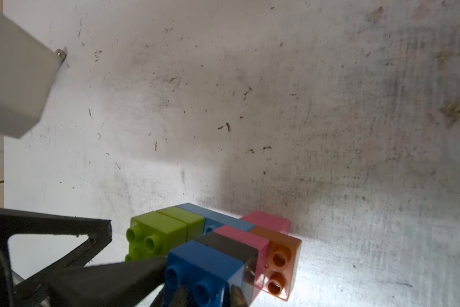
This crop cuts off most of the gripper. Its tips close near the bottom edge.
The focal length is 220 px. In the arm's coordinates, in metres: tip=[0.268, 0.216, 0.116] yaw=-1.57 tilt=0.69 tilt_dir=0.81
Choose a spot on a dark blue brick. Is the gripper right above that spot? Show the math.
Dark blue brick: pixel (206, 267)
Spot straight below the gripper: (211, 302)
Error right in the image ≈ -0.002 m
Error up in the image ≈ 0.014 m
Image right, in the arm's axes = (cos(yaw), sin(yaw)) = (cos(-1.57), sin(-1.57)) = (0.001, -1.000)
Image up, in the arm's axes = (-sin(yaw), cos(yaw)) = (1.000, 0.001)
Move = error right × image right + error up × image up = -0.002 × (0.001, -1.000) + 0.014 × (1.000, 0.001) = (0.014, 0.002) m
New position = tip + move = (0.268, 0.216) + (0.014, 0.002) = (0.282, 0.218) m
Distance to move = √(0.014² + 0.002²) = 0.014 m
Lined up (within 0.02 m)? 0.014 < 0.02, so yes
